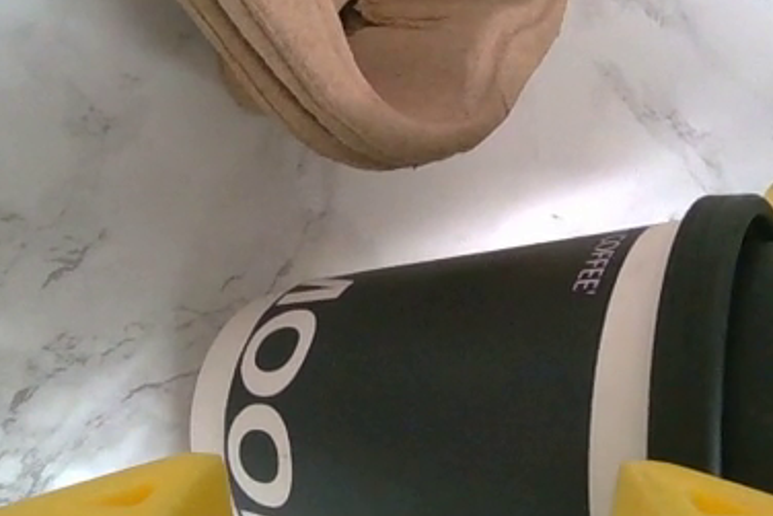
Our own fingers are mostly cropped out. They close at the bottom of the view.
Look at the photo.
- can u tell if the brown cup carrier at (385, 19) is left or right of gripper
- left
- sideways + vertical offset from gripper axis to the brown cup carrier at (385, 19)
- left by 0.011m, up by 0.024m
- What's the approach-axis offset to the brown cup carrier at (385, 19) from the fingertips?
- 0.130m
